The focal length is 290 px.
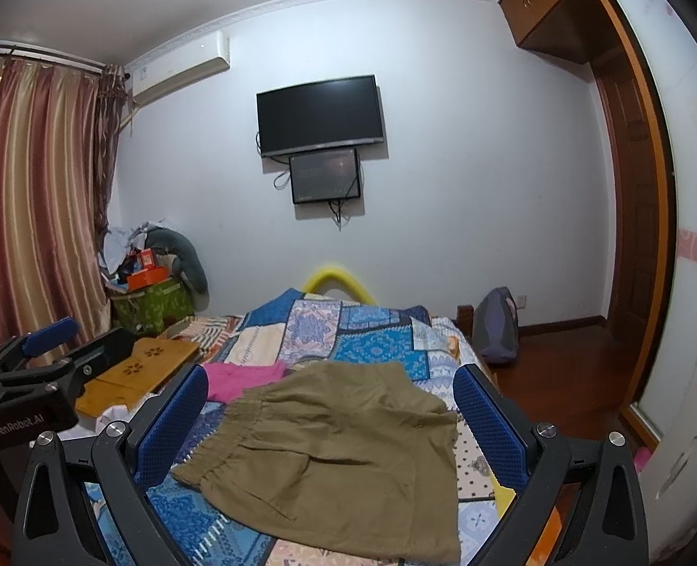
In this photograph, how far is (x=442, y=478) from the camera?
32.7 cm

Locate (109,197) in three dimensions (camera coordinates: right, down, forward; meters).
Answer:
(-1.884, -0.696, 1.694)

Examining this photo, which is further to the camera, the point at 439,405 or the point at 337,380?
the point at 337,380

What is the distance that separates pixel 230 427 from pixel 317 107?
1.663 meters

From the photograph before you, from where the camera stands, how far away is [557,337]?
169.4 cm

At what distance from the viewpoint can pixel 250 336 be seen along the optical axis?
0.912 m

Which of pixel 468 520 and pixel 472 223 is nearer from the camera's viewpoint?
pixel 468 520

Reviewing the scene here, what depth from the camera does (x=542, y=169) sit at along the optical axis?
1512mm

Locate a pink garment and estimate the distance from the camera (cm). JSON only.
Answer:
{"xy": [242, 380], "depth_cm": 70.8}

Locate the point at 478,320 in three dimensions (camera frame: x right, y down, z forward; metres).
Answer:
(0.782, 0.220, 1.636)

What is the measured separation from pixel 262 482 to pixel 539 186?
6.711ft

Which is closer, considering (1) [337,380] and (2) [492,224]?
(1) [337,380]

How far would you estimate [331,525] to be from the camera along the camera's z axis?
0.785ft

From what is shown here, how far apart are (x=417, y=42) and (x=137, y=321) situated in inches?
99.21

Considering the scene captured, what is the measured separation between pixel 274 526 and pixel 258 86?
6.829ft

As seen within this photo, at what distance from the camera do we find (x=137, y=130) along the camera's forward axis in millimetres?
1656

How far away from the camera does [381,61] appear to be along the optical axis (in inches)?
56.46

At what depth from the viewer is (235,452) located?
344 millimetres
